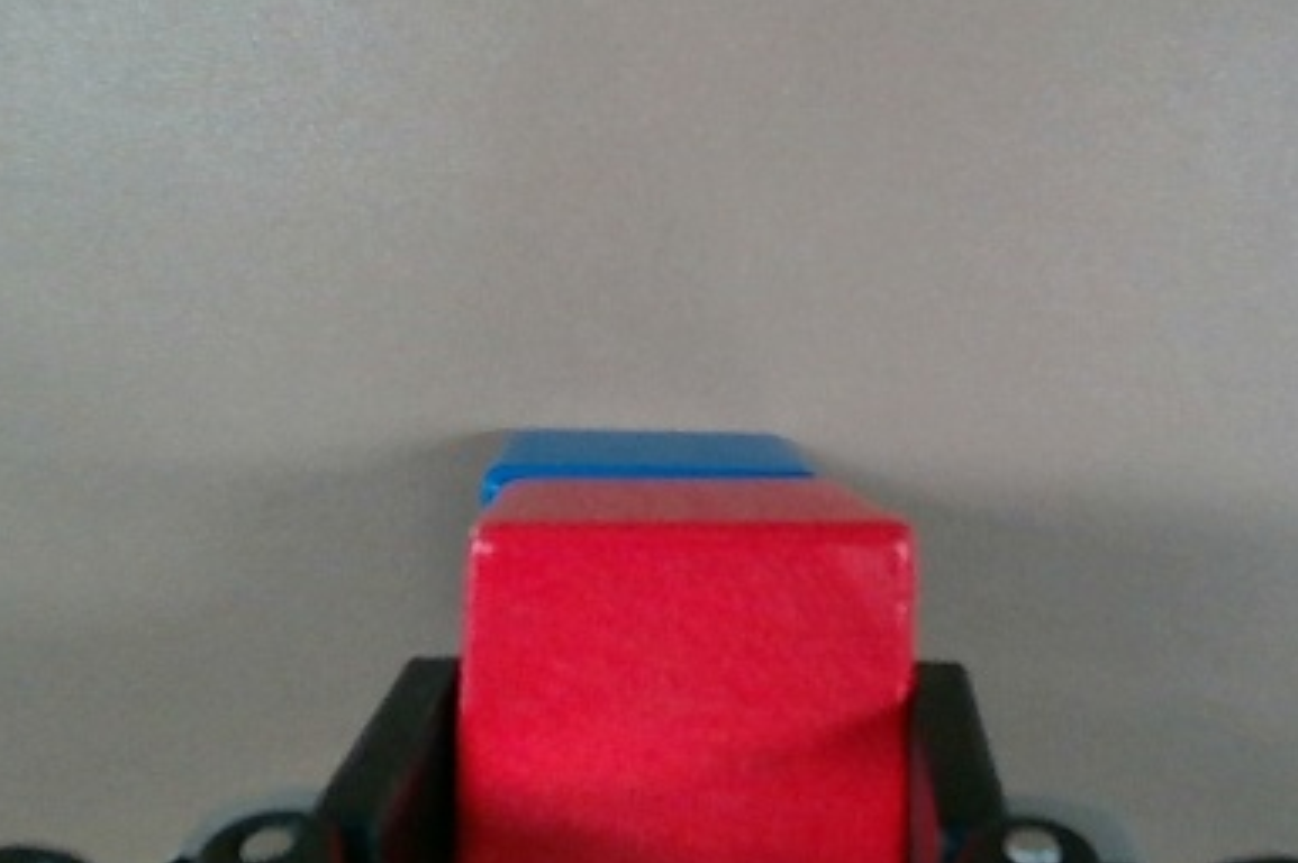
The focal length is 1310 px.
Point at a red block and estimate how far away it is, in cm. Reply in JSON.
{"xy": [686, 645], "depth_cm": 14.0}
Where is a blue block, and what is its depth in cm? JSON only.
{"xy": [537, 456], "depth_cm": 20.7}
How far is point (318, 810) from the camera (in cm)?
12.2
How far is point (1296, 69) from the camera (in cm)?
25.0
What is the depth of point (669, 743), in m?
0.14
